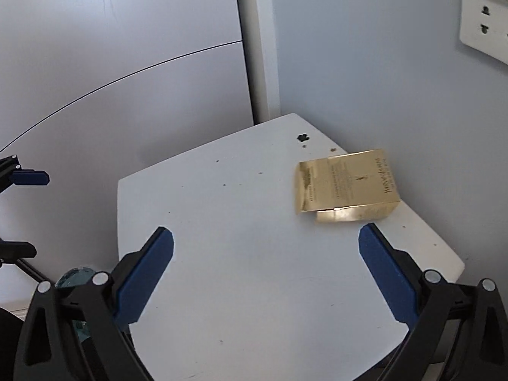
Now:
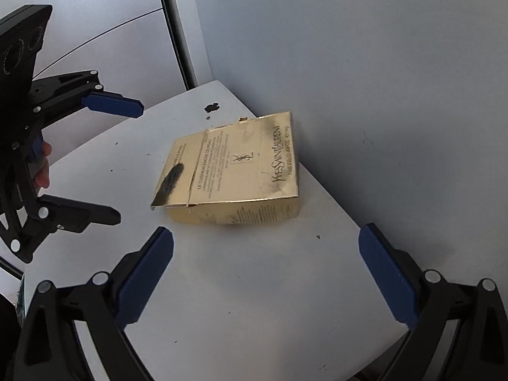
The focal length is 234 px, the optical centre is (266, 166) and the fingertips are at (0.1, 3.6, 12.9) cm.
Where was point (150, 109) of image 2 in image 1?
[238, 134]
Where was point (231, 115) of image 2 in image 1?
[321, 145]
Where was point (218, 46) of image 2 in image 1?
[294, 80]
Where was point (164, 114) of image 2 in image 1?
[260, 140]
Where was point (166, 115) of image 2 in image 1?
[261, 140]
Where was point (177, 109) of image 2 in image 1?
[270, 136]
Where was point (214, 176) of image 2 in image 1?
[346, 189]
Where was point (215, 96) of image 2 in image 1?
[300, 128]
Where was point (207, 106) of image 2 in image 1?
[298, 136]
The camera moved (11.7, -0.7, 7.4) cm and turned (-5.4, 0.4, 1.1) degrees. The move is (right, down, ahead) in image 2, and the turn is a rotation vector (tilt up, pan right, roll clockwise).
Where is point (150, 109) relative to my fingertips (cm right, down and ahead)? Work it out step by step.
Match in image 1: (238, 134)
Lens distortion: too large to triangulate
Depth ≈ 29.6 cm
Right of the camera ≈ -16.5 cm
Down from the camera ≈ -8.1 cm
Offset = (right, down, depth) - fingertips = (-16.5, -8.1, 29.6) - (0.1, 3.6, 12.9) = (-16.6, -11.7, 16.7) cm
Between the fingers? no
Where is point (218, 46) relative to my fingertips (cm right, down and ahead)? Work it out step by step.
Match in image 1: (294, 80)
Lens distortion: too large to triangulate
Depth ≈ 27.4 cm
Right of the camera ≈ -6.4 cm
Down from the camera ≈ -15.8 cm
Offset = (right, down, depth) - fingertips = (-6.4, -15.8, 27.4) - (0.1, 3.6, 12.9) = (-6.5, -19.4, 14.5) cm
Between the fingers? no
